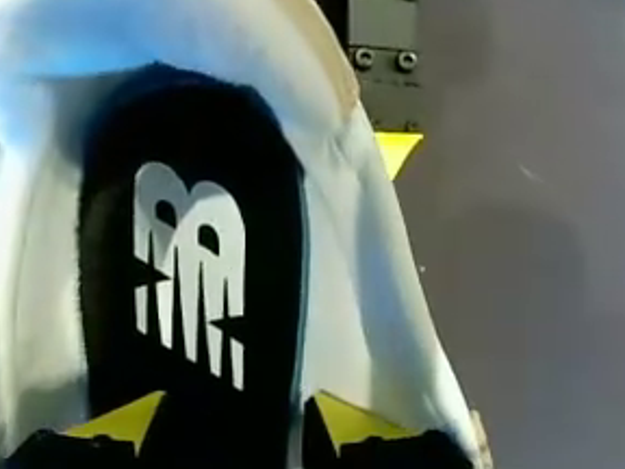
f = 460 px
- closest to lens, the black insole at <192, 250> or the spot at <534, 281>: black insole at <192, 250>
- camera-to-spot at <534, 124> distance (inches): 6.8
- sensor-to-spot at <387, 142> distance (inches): 4.5
